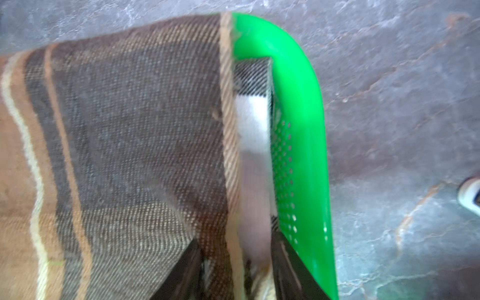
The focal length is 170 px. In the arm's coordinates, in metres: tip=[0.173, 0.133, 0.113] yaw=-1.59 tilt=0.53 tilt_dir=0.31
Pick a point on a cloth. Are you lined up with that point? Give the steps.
Cloth: at (140, 105)
Spot straight below the gripper: (254, 197)
Error right in the picture ≈ -0.050 m
Error up in the picture ≈ 0.071 m
Picture right, in the arm's axes = (cos(yaw), sin(yaw)) = (cos(-1.59), sin(-1.59)) = (-0.019, -1.000)
Picture up, in the arm's axes = (-sin(yaw), cos(yaw)) = (1.000, -0.019)
Move = error right × picture right + error up × picture up = -0.050 × (-0.019, -1.000) + 0.071 × (1.000, -0.019) = (0.072, 0.049) m
New position = tip + move = (0.173, 0.133) + (0.072, 0.049) = (0.245, 0.182) m
Distance to move = √(0.072² + 0.049²) = 0.087 m
Lined up (within 0.02 m)? 0.087 ≥ 0.02, so no
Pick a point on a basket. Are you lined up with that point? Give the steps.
Basket: at (299, 144)
Spot straight below the gripper: (254, 197)
Error right in the picture ≈ 0.035 m
Error up in the picture ≈ 0.054 m
Picture right, in the arm's axes = (cos(yaw), sin(yaw)) = (cos(-1.59), sin(-1.59)) = (-0.019, -1.000)
Picture up, in the arm's axes = (-sin(yaw), cos(yaw)) = (1.000, -0.019)
Move = error right × picture right + error up × picture up = 0.035 × (-0.019, -1.000) + 0.054 × (1.000, -0.019) = (0.053, -0.036) m
New position = tip + move = (0.173, 0.133) + (0.053, -0.036) = (0.226, 0.097) m
Distance to move = √(0.053² + (-0.036)²) = 0.064 m
Lined up (within 0.02 m)? 0.064 ≥ 0.02, so no
